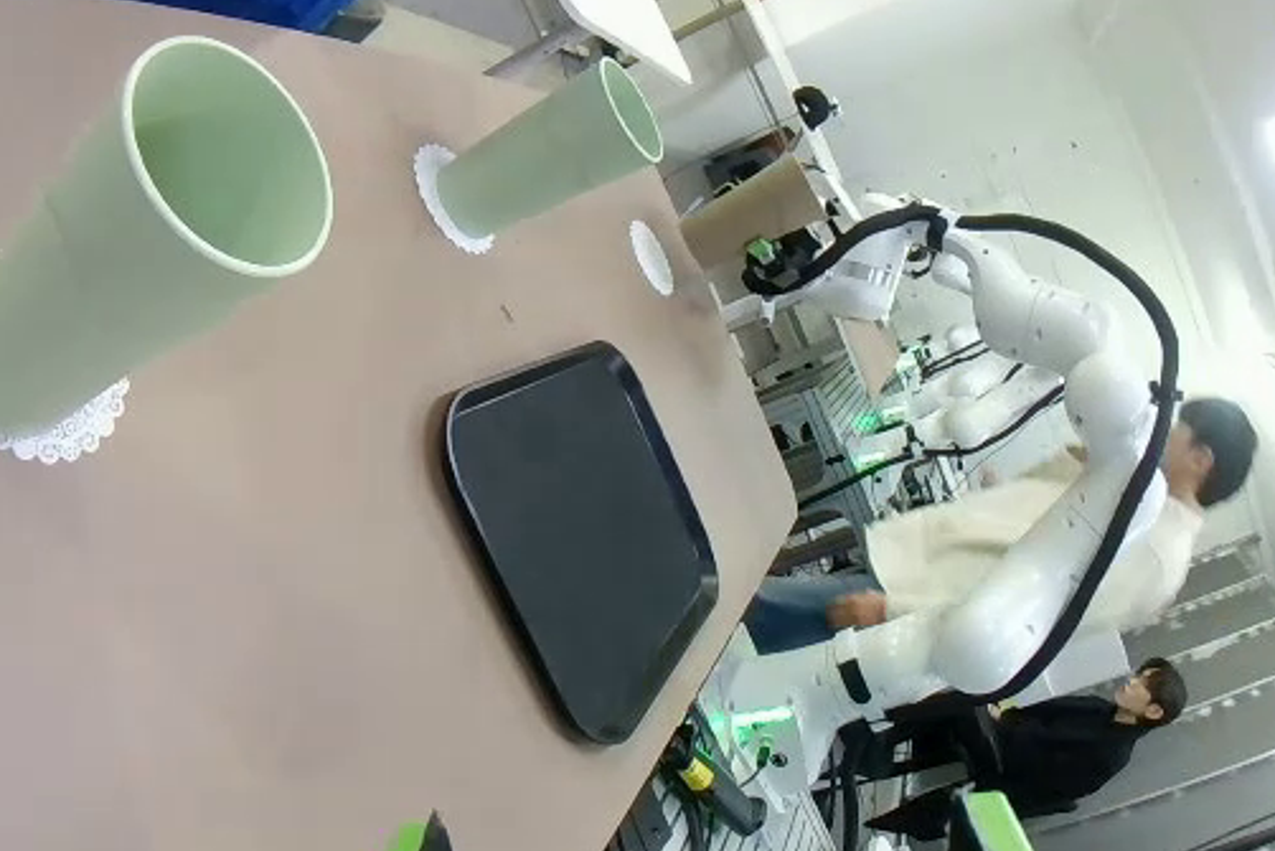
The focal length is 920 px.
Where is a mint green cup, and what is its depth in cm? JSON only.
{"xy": [590, 133], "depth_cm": 59.1}
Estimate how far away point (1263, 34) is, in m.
2.88
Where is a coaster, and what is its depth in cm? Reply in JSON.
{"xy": [72, 438], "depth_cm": 30.9}
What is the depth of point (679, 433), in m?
0.94
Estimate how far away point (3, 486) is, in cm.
27.3
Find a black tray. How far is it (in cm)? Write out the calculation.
Position in the image: (557, 458)
Endpoints: (516, 374), (659, 686)
Apparent size = √((659 − 516)² + (686 − 374)²) = 343 px
True size ≈ 25.8 cm
Depth = focal length × true size / apparent size = 920 × 25.8 / 343 = 69.2 cm
